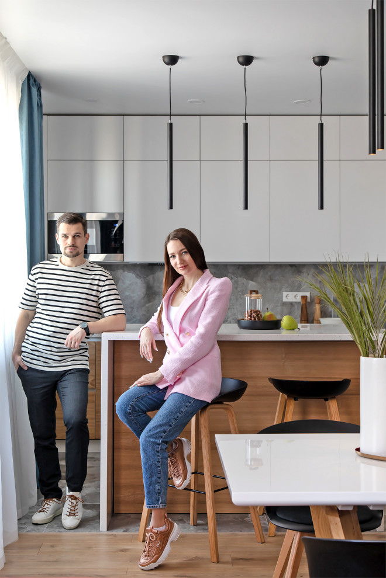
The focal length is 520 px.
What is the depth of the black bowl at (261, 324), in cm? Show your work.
Edges: (237, 324), (280, 324)
Actual size ≈ 23.2 cm
Size in pixels = 280 - 237 = 43 px
Depth = focal length * actual size / size in pixels = 520 * 23.2 / 43 = 280.6 cm
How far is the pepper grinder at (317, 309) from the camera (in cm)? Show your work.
Edges: (318, 296), (317, 323)
Actual size ≈ 23.9 cm
Size in pixels = sqrt((318 - 317)^2 + (323 - 296)^2) = 27 px
Depth = focal length * actual size / size in pixels = 520 * 23.9 / 27 = 460.3 cm
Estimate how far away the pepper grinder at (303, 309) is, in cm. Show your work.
Edges: (304, 295), (304, 323)
Actual size ≈ 24.3 cm
Size in pixels = 323 - 295 = 28 px
Depth = focal length * actual size / size in pixels = 520 * 24.3 / 28 = 451.3 cm
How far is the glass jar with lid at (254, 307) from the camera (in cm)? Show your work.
Edges: (253, 289), (253, 320)
Actual size ≈ 17.9 cm
Size in pixels = 320 - 289 = 31 px
Depth = focal length * actual size / size in pixels = 520 * 17.9 / 31 = 300.3 cm
